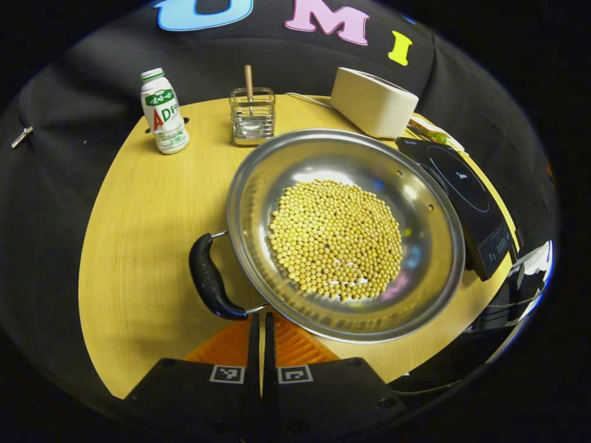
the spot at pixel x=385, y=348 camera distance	173 mm
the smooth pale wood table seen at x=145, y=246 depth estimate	191 mm
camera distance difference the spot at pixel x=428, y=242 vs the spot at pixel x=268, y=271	54 mm
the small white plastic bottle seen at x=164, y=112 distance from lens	218 mm
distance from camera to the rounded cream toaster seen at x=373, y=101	343 mm
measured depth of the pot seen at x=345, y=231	241 mm
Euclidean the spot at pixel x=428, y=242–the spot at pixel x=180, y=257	327 mm
